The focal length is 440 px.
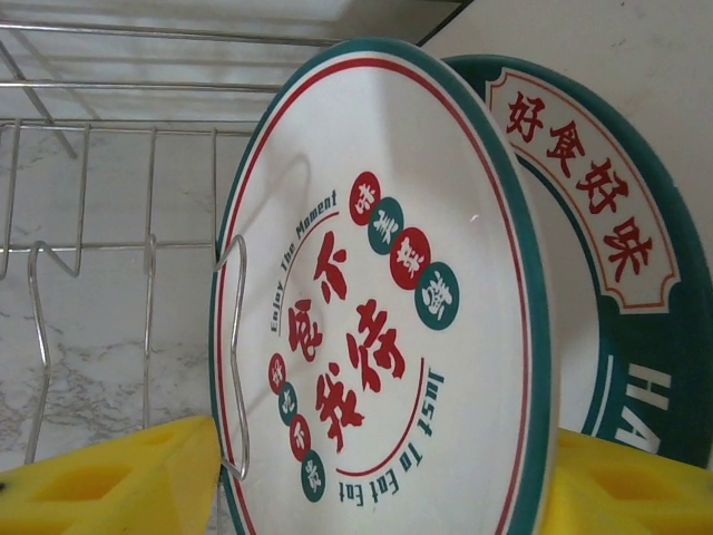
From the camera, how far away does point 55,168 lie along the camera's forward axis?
0.760ft

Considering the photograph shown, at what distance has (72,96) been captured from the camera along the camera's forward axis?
0.215m

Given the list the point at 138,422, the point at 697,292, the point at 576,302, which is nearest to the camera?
the point at 697,292

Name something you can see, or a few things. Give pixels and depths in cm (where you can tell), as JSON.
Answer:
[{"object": "bent wire divider", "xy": [232, 368]}, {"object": "cream panel", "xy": [624, 222], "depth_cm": 9.8}]

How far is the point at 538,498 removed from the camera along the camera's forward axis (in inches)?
2.82

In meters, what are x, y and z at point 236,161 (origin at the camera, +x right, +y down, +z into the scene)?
(-0.067, -0.062, 0.247)

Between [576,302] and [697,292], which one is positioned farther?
[576,302]

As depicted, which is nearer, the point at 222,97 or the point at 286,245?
the point at 286,245

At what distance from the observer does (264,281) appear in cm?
18.9

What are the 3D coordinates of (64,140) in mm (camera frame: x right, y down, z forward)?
(-154, -68, 228)

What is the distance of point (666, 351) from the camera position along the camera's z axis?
0.294 ft

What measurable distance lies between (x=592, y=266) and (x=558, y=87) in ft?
0.150

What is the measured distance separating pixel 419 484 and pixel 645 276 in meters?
0.071

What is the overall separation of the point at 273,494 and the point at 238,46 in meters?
0.190

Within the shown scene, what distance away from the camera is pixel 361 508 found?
126 millimetres

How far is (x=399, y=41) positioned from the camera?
0.109 meters

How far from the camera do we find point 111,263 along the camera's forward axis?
0.227 metres

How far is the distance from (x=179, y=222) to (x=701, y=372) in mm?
228
